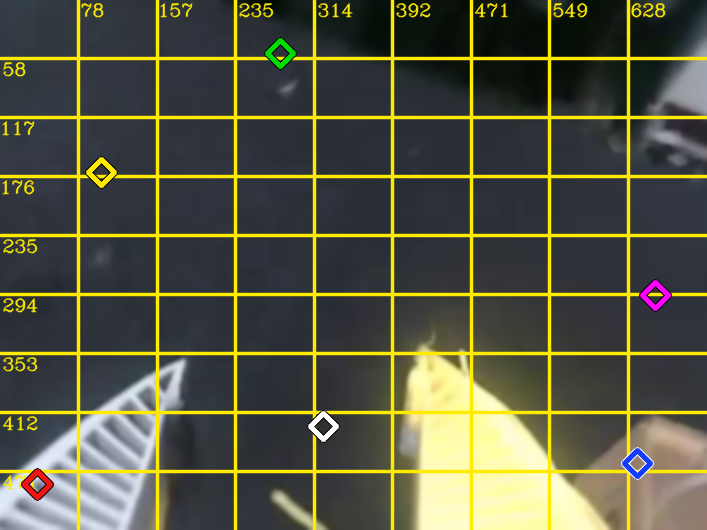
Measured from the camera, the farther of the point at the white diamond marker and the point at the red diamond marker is the point at the white diamond marker.
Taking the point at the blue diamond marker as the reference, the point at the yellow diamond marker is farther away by 74 millimeters.
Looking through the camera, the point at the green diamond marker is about 413 millimeters away.
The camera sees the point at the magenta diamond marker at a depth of 368 millimeters.
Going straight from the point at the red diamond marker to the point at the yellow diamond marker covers 255 millimeters.
